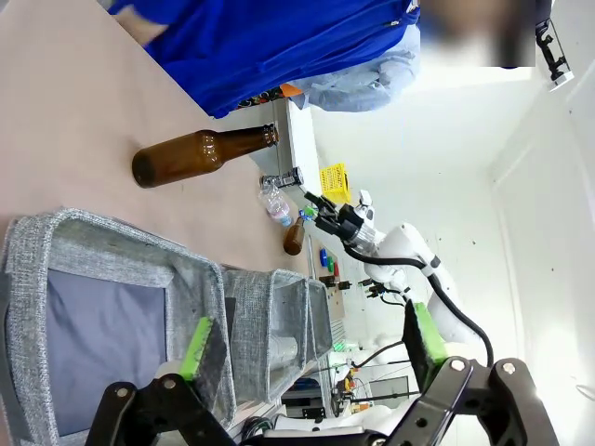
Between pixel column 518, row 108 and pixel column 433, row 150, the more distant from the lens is pixel column 433, row 150.
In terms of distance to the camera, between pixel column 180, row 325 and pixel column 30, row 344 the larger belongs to pixel column 180, row 325.
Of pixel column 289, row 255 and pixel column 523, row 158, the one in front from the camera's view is pixel column 289, row 255.
